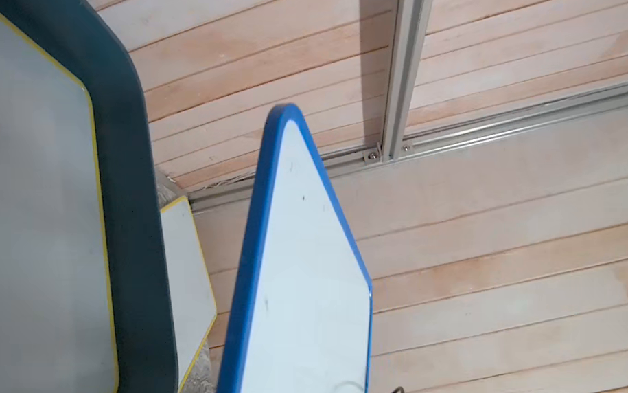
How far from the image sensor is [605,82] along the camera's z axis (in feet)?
2.66

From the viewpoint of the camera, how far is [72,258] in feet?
1.36

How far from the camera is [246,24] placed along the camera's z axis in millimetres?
484

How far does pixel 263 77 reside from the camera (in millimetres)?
577

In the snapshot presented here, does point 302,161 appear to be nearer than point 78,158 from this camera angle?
Yes

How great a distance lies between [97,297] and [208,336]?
0.35 m

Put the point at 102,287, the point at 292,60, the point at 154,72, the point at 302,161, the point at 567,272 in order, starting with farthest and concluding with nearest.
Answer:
the point at 567,272, the point at 292,60, the point at 154,72, the point at 102,287, the point at 302,161

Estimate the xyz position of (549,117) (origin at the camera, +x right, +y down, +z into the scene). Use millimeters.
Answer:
(403, -126, 832)

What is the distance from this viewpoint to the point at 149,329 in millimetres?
439

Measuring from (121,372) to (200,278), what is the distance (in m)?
0.31

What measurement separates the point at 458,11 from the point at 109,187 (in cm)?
43.0

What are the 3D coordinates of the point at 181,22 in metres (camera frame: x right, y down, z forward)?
(-0.132, -0.160, 0.453)

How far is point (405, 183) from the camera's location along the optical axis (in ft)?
2.78

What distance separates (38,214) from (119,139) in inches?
4.93

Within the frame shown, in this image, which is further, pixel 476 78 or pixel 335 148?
pixel 335 148

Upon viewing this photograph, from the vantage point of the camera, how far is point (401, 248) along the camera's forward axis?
0.83m

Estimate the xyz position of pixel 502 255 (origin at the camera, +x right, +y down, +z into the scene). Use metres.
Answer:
(0.319, 0.096, 0.807)

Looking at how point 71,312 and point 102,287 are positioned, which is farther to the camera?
point 102,287

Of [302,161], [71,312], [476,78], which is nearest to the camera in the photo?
[302,161]

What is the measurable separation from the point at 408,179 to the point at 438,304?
21.2 centimetres

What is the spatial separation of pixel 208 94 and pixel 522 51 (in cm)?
43.4

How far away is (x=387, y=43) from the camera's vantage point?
578 millimetres

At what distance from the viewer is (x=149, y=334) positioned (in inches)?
17.27
